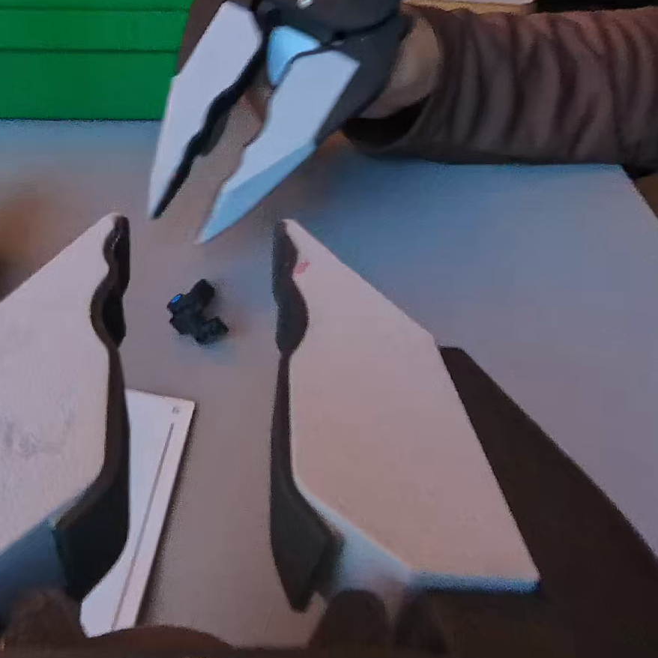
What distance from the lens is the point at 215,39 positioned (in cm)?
25.4

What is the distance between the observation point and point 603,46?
382 mm

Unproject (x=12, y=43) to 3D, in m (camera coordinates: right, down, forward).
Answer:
(-0.190, -0.172, 0.319)

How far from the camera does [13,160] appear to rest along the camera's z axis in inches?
13.05

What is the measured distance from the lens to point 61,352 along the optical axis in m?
0.086

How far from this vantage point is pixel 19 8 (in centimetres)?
30.3

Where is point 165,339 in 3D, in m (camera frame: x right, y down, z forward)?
(-0.075, 0.004, 0.262)

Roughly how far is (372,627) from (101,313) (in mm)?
61

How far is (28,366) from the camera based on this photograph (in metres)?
0.083

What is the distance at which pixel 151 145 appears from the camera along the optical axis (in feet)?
1.200

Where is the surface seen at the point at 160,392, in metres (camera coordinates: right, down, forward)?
(-0.071, 0.025, 0.243)

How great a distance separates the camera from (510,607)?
0.068m

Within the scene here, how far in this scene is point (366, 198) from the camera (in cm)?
36.1
